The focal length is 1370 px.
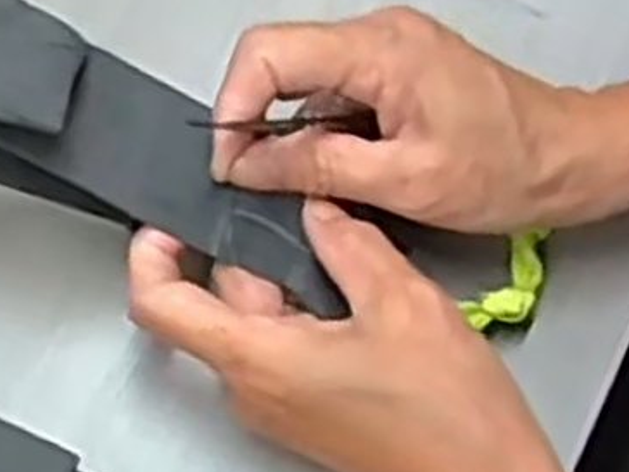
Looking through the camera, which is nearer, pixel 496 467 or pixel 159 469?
pixel 496 467

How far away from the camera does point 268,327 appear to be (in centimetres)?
39.6

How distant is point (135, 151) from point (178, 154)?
0.016m

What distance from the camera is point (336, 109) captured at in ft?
1.405

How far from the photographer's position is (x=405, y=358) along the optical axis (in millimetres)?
384

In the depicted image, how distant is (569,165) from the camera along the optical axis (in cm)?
42.5

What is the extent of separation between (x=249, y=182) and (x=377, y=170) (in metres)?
0.040

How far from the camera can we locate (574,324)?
0.467 m

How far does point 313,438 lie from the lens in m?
0.397

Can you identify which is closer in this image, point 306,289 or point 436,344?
point 436,344

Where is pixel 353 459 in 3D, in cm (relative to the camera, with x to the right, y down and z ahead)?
(1.1, 6.3, 39.3)

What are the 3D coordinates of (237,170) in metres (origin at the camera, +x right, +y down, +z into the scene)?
(-0.024, -0.020, 0.426)

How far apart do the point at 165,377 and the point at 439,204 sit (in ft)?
0.341

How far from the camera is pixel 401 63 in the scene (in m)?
0.411

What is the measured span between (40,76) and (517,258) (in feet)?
0.551

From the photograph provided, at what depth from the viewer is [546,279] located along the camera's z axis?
467 millimetres

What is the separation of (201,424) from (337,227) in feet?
0.252

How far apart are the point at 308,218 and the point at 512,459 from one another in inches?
3.95

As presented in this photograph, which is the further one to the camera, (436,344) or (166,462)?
(166,462)

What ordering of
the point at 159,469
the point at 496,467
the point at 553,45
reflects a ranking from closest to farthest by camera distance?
1. the point at 496,467
2. the point at 159,469
3. the point at 553,45

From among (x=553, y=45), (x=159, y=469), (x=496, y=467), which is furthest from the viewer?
(x=553, y=45)

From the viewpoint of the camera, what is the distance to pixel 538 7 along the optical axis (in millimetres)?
514

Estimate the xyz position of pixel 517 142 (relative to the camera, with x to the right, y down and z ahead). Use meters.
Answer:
(0.060, -0.028, 0.419)
